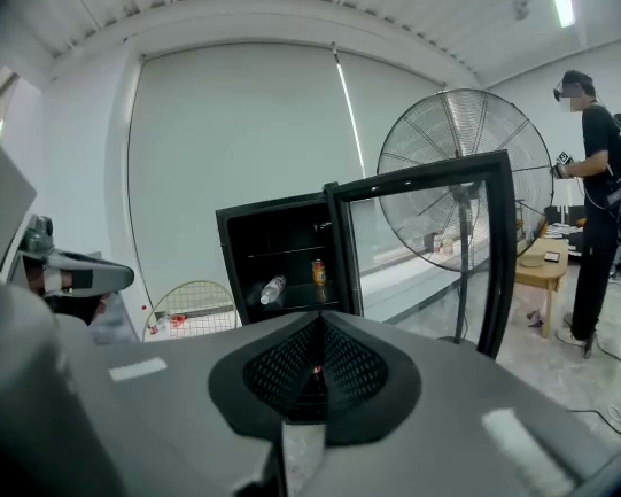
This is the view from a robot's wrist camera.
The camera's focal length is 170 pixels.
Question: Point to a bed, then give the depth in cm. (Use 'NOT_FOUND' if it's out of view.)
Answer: NOT_FOUND

Question: Need depth of the open black fridge @ 292,232 from the camera. (Use 'NOT_FOUND' if it's out of view.)
Answer: Approximately 75.7 cm.

Question: Where in the image do you see an orange can, and how far from the camera (in cm)? (Use 'NOT_FOUND' if it's out of view.)
Answer: 319,273, 76.0 cm

